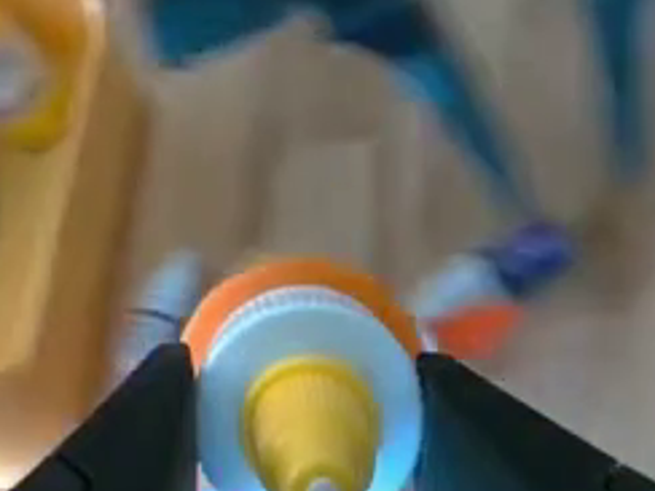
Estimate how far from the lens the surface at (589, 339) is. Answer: 10.3 inches.
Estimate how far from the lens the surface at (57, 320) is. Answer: 10.7 inches.
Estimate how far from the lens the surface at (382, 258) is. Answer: 11.5 inches.
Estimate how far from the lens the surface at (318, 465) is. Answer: 3.6 inches.
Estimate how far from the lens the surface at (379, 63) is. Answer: 13.0 inches.
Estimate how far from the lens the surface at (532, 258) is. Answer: 10.5 inches.
